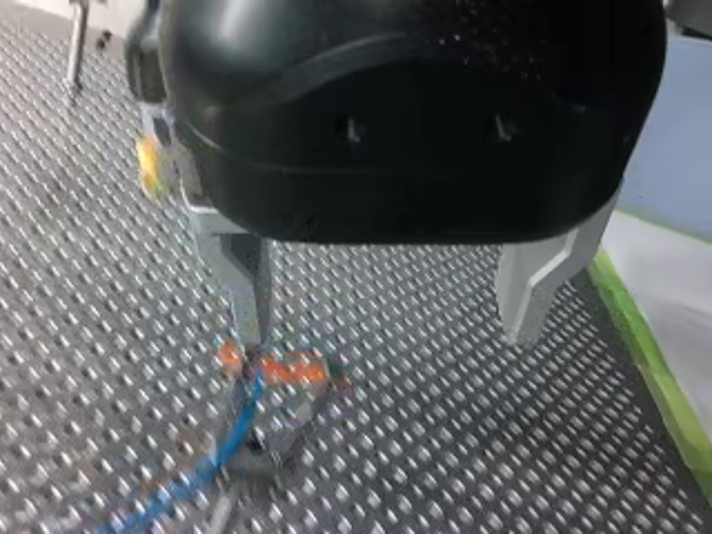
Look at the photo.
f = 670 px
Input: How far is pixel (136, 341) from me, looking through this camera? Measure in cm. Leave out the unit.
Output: 41.8
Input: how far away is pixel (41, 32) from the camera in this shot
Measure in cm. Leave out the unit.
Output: 71.2
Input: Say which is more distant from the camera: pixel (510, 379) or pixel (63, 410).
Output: pixel (510, 379)
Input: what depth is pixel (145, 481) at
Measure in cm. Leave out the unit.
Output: 34.6
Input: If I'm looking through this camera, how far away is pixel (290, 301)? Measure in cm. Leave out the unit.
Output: 50.8
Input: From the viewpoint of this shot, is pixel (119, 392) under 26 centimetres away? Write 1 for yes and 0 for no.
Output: 0
